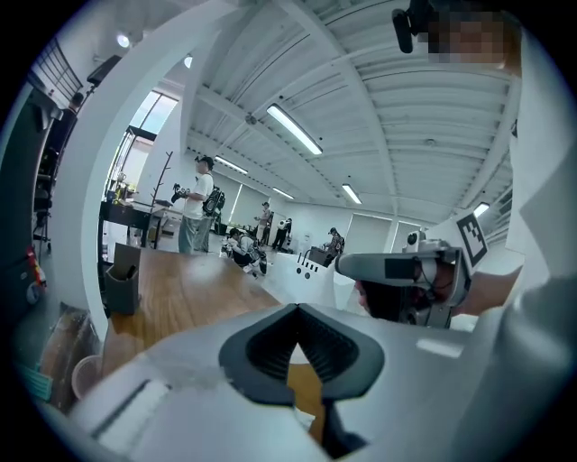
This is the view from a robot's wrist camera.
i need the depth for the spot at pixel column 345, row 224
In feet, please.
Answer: about 13.9 ft
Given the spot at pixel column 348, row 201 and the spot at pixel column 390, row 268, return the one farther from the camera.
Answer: the spot at pixel column 348, row 201
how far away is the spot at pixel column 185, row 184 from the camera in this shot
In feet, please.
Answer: about 12.9 ft
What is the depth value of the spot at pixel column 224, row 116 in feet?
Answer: about 6.9 ft
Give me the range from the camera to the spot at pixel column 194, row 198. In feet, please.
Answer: about 5.1 ft
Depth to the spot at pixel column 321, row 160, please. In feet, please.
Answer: about 9.4 ft
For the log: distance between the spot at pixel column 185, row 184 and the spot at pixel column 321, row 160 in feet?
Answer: about 14.9 ft
